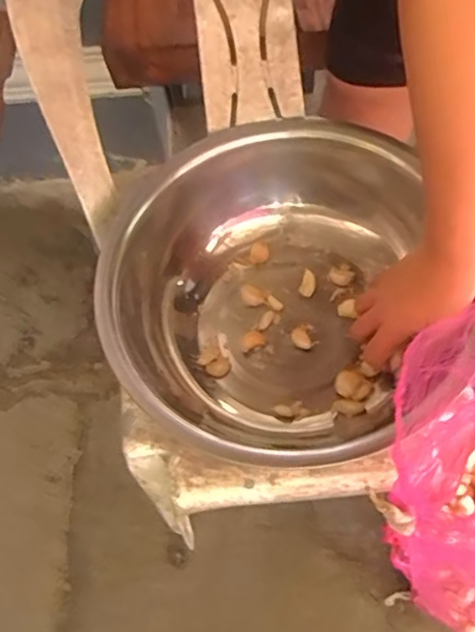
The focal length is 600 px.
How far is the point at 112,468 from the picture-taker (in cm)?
99.0

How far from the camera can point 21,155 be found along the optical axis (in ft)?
3.815

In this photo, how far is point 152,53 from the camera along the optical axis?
0.836 metres

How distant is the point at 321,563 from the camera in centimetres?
96.1

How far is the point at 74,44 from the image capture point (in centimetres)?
53.3

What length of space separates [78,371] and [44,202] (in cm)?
39.0

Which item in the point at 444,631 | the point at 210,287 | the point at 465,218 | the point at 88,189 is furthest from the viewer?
the point at 444,631

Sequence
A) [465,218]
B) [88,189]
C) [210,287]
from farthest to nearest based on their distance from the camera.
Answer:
1. [210,287]
2. [88,189]
3. [465,218]

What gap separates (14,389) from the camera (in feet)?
3.545

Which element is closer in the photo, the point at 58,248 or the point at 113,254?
the point at 113,254

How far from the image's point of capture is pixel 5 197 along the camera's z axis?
1243 mm

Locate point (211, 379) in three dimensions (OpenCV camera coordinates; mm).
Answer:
(-29, 70, 657)

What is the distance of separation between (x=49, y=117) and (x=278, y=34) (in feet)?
0.756

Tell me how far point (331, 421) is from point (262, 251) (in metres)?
0.222

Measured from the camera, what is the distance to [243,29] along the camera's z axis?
57.4cm

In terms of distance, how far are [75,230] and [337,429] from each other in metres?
0.901

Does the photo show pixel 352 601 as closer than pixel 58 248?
Yes

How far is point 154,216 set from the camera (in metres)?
0.622

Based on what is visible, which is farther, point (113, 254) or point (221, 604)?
point (221, 604)

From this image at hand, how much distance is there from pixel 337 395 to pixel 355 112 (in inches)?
12.60

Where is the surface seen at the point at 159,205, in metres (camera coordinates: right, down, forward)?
(-0.082, -0.116, 0.628)

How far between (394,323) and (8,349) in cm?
82.0

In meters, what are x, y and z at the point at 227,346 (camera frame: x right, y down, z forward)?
(-0.011, 0.035, 0.672)
